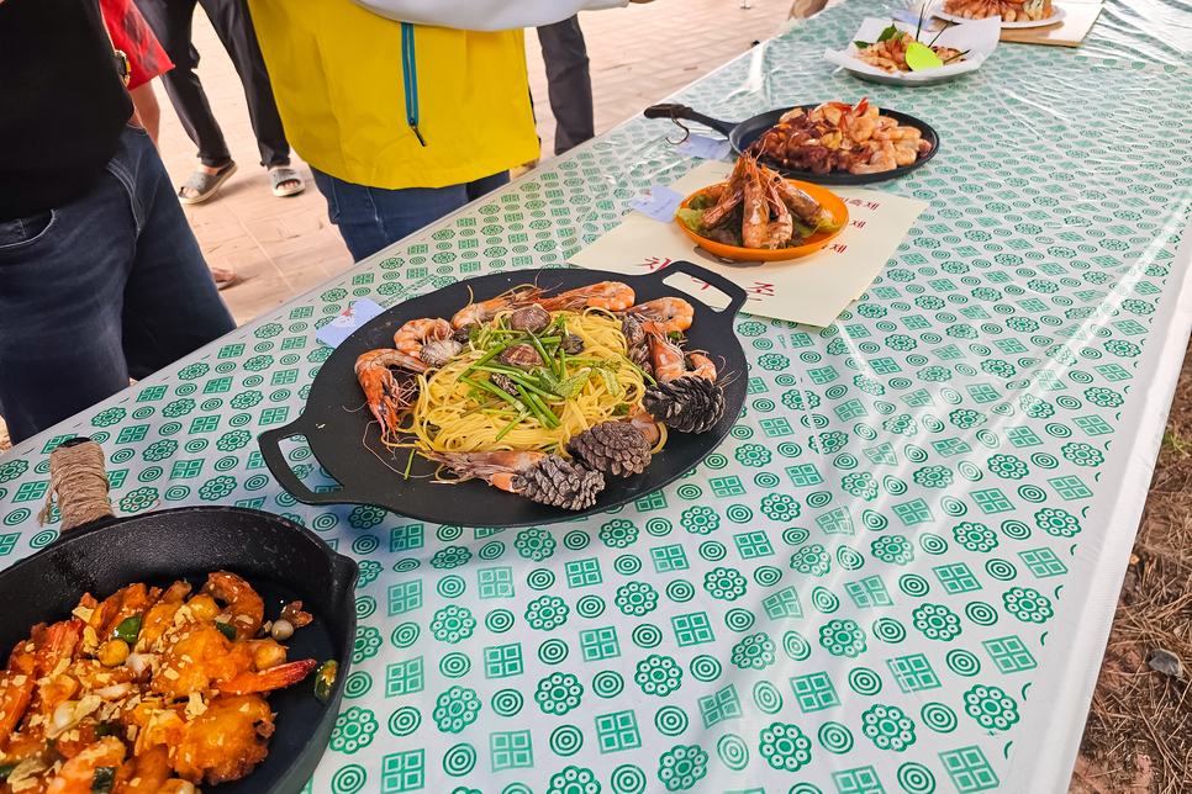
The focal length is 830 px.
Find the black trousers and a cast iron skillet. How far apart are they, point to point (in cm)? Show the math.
Black trousers: pixel (568, 83), depth ~ 194.0 cm
Cast iron skillet: pixel (476, 498), depth ~ 55.4 cm
Difference in the image plane ~ 80.1 cm
Depth difference = 194.0 - 55.4 = 138.6 cm
Straight-line distance = sqrt(difference in the image plane**2 + depth difference**2) = sqrt(80.1**2 + 138.6**2) = 160.1 cm
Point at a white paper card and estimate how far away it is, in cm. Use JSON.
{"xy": [773, 279], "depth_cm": 83.5}
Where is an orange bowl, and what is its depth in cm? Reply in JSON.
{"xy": [778, 253], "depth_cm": 82.6}
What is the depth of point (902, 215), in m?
0.928
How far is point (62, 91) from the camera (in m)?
0.751
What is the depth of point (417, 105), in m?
0.903
